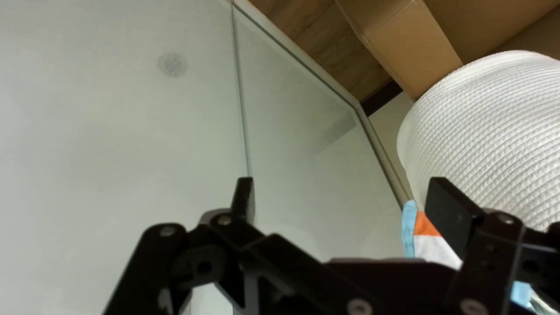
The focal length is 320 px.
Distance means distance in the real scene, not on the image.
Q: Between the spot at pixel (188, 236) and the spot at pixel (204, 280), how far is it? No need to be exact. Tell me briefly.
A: That's roughly 2cm.
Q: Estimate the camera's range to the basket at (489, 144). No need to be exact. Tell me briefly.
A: About 46cm from the camera.
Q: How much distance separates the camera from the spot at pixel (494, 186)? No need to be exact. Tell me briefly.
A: About 44cm from the camera.
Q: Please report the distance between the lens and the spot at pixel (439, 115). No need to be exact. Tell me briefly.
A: 54cm or so.
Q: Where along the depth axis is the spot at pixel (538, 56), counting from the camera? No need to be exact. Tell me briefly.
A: The spot at pixel (538, 56) sits about 58cm away.
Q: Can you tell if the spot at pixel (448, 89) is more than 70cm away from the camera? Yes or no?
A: No
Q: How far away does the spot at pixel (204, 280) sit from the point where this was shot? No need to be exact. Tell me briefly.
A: It's 12cm away.
